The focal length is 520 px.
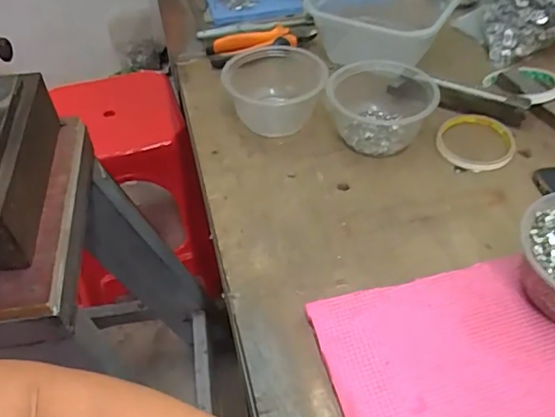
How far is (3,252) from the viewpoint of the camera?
19.68 inches

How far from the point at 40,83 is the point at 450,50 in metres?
0.571

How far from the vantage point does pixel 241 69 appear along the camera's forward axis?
0.651 m

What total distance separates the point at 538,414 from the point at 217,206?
32.3 cm

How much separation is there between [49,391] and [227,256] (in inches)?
7.79

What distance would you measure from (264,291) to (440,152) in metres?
0.261

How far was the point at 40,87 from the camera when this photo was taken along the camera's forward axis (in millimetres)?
636

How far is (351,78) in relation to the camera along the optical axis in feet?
1.919

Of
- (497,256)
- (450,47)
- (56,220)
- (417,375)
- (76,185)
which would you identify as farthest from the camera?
(450,47)

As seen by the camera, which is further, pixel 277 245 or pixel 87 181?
pixel 87 181

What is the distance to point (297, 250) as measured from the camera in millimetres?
480

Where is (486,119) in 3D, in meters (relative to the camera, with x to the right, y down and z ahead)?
(0.240, -0.103, 0.600)

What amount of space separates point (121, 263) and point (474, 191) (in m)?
0.615

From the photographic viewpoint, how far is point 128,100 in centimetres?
105.4

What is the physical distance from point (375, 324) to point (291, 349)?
7.0 centimetres

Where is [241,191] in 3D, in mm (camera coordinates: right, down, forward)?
(-37, -17, 538)

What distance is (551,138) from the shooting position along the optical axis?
59.4 centimetres

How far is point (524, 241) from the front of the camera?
1.347 feet

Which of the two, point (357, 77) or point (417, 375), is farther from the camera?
point (357, 77)

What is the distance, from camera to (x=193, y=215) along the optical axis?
1.105 metres

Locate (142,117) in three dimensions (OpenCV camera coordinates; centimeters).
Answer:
(-26.7, -18.0, 102.8)

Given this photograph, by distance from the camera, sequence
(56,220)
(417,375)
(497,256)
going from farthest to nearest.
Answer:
(56,220) → (497,256) → (417,375)

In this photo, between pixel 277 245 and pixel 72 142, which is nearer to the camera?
pixel 277 245
